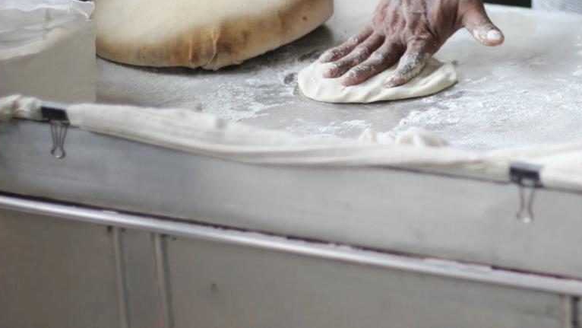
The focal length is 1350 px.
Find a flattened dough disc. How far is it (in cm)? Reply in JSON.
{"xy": [374, 85], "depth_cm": 165.8}
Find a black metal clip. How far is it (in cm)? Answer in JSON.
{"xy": [524, 183], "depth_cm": 125.2}
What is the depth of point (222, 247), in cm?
133.6
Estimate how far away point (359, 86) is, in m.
1.657
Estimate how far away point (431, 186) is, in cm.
127.2
